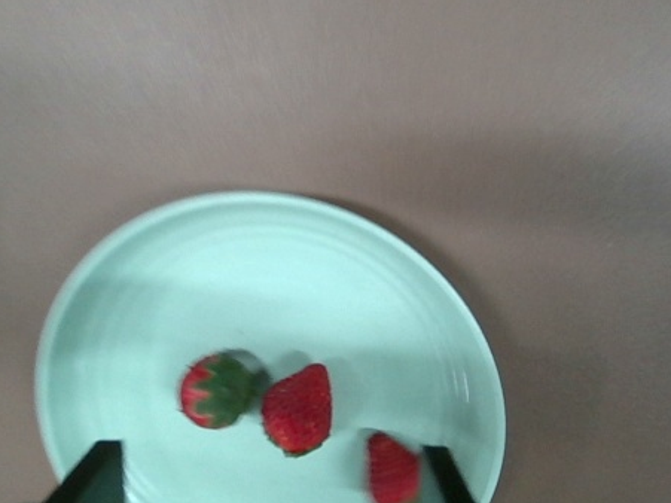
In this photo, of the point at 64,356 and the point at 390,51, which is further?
the point at 64,356

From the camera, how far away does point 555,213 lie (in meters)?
0.23

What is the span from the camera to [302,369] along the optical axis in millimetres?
246

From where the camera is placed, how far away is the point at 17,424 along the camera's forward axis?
280 mm

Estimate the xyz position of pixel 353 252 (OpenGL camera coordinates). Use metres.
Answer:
(0.007, 0.000, -0.233)

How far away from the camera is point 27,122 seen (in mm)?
243

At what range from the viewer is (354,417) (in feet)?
0.84

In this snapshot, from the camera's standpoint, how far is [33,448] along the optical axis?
0.925 feet

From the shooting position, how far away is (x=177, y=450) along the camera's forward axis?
0.27 meters

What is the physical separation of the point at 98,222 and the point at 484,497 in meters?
0.20

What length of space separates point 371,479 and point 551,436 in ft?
0.27

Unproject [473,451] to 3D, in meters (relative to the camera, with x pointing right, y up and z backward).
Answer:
(0.058, -0.084, -0.241)

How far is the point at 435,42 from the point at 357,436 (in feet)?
0.55

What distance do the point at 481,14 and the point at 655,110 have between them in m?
0.07

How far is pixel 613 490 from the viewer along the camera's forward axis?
0.26m

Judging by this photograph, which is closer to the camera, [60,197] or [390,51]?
[390,51]

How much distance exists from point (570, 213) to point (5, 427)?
0.28m

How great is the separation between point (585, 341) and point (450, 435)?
69 mm

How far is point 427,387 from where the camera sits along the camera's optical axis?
0.810 ft

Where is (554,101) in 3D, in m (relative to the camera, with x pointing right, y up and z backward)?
(0.083, 0.057, -0.224)
